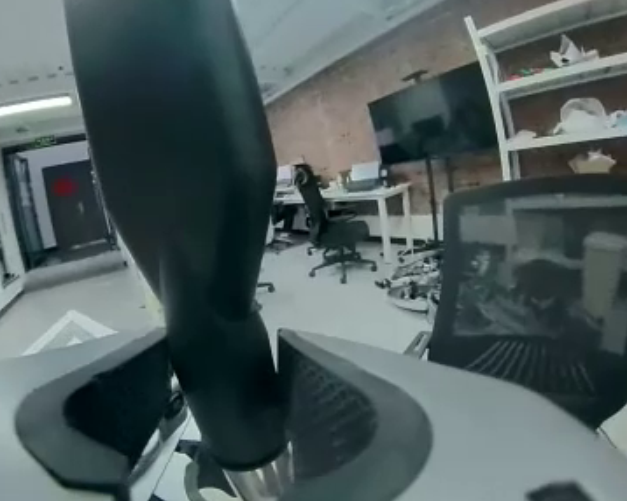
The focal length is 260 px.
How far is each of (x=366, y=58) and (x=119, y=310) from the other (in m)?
4.40

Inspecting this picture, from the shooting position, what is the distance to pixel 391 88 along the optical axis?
9.777 ft

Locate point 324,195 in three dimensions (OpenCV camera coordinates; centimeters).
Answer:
(16.8, -73.3, 362.4)

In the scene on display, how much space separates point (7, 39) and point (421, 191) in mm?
4737

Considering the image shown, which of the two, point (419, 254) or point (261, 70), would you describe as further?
point (261, 70)

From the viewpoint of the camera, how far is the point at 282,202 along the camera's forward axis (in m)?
4.16

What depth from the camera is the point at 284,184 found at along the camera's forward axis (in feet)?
14.66

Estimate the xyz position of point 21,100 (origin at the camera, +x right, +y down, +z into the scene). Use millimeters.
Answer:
(-3087, -1583, 1433)

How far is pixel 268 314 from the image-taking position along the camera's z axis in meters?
2.33

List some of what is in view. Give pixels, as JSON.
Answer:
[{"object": "nozzle", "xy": [162, 98]}]

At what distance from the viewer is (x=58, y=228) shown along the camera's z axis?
364.8cm

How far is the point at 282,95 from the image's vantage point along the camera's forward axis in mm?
4288

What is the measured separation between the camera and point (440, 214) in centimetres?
301.2

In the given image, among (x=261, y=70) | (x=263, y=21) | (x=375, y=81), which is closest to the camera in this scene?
(x=263, y=21)

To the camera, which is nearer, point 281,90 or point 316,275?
point 316,275

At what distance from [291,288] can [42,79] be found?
3.97 metres

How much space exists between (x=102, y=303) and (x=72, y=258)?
2364 mm

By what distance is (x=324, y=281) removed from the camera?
287.1cm
